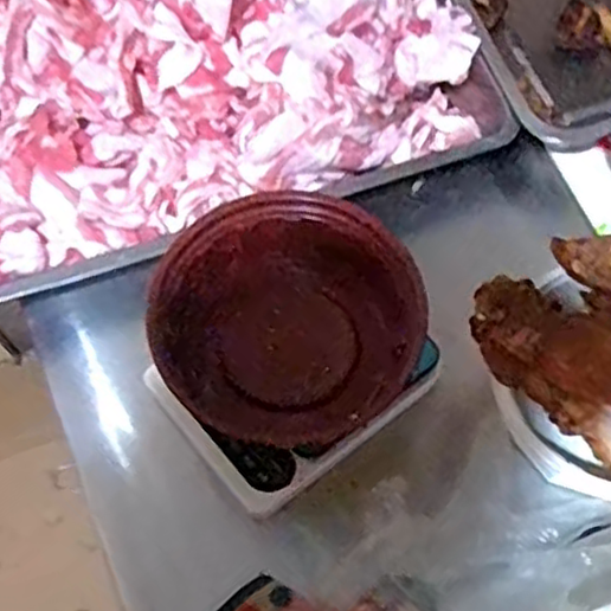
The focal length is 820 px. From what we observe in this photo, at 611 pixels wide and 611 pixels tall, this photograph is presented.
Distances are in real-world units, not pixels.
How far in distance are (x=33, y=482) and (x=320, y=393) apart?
3.013 ft

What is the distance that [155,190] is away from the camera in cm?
63.4

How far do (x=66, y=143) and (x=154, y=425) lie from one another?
0.215 metres

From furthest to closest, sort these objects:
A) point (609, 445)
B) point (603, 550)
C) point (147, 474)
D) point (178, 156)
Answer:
point (178, 156) > point (147, 474) > point (603, 550) > point (609, 445)

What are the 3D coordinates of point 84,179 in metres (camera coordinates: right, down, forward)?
(-0.161, -0.089, 0.633)

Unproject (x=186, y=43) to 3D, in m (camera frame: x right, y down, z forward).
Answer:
(-0.087, -0.191, 0.653)

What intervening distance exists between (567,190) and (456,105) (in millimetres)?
114

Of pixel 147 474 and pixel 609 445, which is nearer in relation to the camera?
pixel 609 445

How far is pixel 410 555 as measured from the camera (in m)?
0.507

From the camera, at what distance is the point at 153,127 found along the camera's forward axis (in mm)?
663

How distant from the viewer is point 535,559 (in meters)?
0.503

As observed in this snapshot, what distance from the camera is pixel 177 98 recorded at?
2.166 ft

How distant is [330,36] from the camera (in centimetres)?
64.9

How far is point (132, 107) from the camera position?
0.656 m

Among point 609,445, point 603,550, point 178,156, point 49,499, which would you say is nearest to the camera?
point 609,445

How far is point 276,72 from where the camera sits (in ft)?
2.112

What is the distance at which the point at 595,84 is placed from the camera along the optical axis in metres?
0.691

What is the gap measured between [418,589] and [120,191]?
35.5 centimetres

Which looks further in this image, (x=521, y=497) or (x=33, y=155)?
(x=33, y=155)

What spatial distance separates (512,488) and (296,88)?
0.331 m

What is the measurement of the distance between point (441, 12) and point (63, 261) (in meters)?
0.363

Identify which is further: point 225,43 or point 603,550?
point 225,43

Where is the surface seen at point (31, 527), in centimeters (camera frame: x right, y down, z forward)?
(-43.9, 35.8, 130.5)
